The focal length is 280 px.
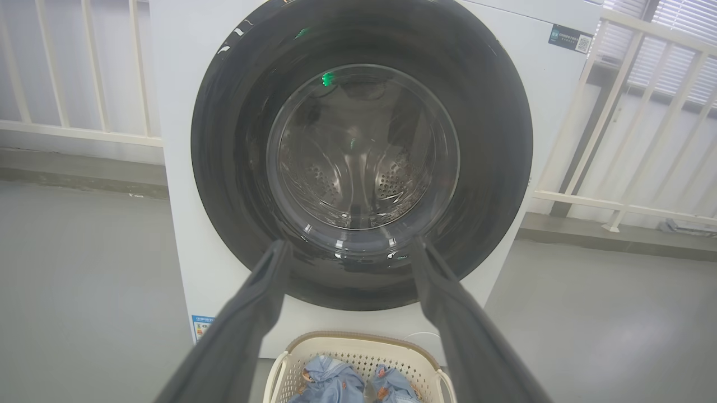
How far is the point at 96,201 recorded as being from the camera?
3.449ft

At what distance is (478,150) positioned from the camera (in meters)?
0.387

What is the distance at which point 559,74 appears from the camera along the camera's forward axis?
0.378m

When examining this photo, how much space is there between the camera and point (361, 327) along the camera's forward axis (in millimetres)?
550

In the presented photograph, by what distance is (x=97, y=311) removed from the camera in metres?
0.627

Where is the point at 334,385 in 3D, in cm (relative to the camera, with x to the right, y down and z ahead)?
(-3.5, 31.0, 44.5)

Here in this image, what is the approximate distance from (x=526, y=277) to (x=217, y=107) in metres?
1.161

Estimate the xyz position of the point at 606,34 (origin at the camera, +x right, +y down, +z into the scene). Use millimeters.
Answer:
(950, -609, 992)

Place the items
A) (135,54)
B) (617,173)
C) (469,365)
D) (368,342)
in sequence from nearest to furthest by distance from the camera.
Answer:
(469,365) < (368,342) < (135,54) < (617,173)

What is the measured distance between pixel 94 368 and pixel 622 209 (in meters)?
1.863

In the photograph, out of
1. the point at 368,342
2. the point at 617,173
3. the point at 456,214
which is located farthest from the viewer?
the point at 617,173

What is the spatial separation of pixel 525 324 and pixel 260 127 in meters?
0.908

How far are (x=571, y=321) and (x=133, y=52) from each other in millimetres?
1758

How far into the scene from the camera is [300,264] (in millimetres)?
455

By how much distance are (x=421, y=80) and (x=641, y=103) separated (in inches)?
51.79

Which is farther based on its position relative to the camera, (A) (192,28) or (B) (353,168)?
(B) (353,168)

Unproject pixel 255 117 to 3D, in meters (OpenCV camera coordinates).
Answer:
(-0.137, -0.104, 0.374)

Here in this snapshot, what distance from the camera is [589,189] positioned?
1.286 metres

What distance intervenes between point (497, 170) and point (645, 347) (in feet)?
2.966

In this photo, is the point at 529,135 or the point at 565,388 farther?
the point at 565,388

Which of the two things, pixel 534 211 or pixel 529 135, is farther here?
pixel 534 211

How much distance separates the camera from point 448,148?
1.336 feet

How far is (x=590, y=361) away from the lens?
71.0cm
